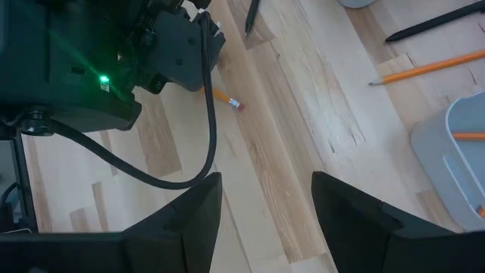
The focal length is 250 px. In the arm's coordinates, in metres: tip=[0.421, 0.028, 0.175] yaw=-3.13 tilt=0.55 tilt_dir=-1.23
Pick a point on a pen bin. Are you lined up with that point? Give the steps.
Pen bin: at (452, 158)
Spot straight below the gripper: (283, 177)
Offset right in the image ≈ 0.142 m
Offset up in the image ≈ 0.015 m
Image right, in the arm's axes = (cos(yaw), sin(yaw)) = (cos(-3.13), sin(-3.13)) = (-1.000, -0.012)
Image up, in the arm's axes = (-sin(yaw), cos(yaw)) = (0.012, -1.000)
Move = offset right · image right + offset up · image up = 0.142 · (-1.000, -0.012) + 0.015 · (0.012, -1.000) = (-0.142, -0.017) m
New position = tip + move = (0.421, 0.028) + (-0.142, -0.017) = (0.279, 0.011) m
Length of the move = √((-0.142)² + (-0.017)²) = 0.143 m
Lined up (within 0.02 m)? 0.143 ≥ 0.02, so no
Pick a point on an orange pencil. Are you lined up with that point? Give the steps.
Orange pencil: at (406, 75)
Spot straight below the gripper: (283, 177)
Offset right in the image ≈ 0.141 m
Offset up in the image ≈ 0.114 m
Image right, in the arm's axes = (cos(yaw), sin(yaw)) = (cos(-3.13), sin(-3.13)) = (-1.000, -0.012)
Image up, in the arm's axes = (-sin(yaw), cos(yaw)) = (0.012, -1.000)
Move = offset right · image right + offset up · image up = 0.141 · (-1.000, -0.012) + 0.114 · (0.012, -1.000) = (-0.140, -0.116) m
New position = tip + move = (0.421, 0.028) + (-0.140, -0.116) = (0.281, -0.088) m
Length of the move = √((-0.140)² + (-0.116)²) = 0.182 m
Lined up (within 0.02 m)? 0.182 ≥ 0.02, so no
